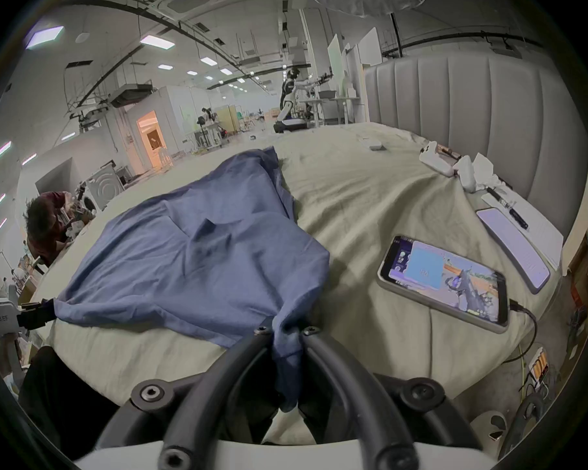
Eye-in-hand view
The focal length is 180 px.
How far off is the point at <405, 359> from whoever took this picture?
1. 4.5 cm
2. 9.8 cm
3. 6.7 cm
2. 9.8 cm

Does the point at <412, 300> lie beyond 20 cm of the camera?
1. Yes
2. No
2. No

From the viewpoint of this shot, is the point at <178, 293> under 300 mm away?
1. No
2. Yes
2. Yes

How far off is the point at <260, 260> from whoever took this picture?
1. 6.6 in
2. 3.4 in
1. 6.6 in

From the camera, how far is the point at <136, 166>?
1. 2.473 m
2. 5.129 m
2. 5.129 m

